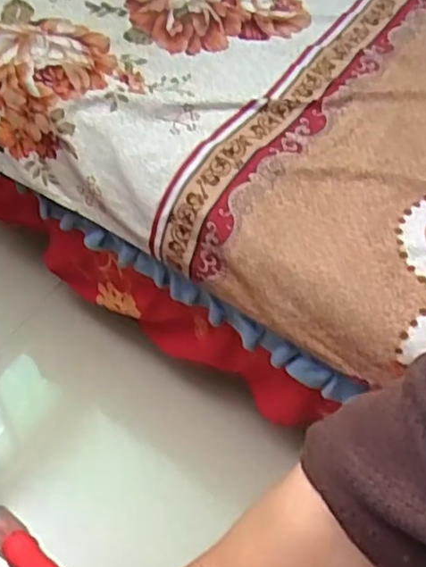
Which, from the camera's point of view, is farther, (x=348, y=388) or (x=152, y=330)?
(x=152, y=330)

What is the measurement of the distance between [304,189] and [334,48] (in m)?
0.26

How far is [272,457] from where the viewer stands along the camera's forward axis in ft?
3.81

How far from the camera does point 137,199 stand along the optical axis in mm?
775

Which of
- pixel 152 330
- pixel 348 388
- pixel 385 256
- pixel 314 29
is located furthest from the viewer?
pixel 152 330

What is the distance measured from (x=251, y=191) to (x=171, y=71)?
0.21m

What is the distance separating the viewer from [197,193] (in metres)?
0.75

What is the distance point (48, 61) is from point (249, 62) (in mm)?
263

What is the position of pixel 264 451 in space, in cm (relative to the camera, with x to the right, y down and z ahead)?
(8.8, 29.0, 116.8)

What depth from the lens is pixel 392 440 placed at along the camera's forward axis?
300 mm

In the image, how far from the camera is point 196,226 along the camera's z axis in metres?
0.76

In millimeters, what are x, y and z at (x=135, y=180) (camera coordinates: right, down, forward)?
(-95, -125, 770)

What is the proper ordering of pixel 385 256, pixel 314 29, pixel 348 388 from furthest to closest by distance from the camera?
1. pixel 314 29
2. pixel 348 388
3. pixel 385 256

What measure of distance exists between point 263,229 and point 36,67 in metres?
0.35

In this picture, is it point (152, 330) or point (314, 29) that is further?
point (152, 330)

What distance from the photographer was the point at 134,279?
95.7cm

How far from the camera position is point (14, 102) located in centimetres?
78.8

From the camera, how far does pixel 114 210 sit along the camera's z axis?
0.79 meters

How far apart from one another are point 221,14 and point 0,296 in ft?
2.25

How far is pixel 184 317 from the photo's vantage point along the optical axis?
3.117ft

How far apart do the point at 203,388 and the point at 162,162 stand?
513 mm

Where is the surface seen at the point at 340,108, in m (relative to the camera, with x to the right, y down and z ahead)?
(0.162, -0.224, 0.819)

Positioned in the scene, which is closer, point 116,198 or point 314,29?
point 116,198
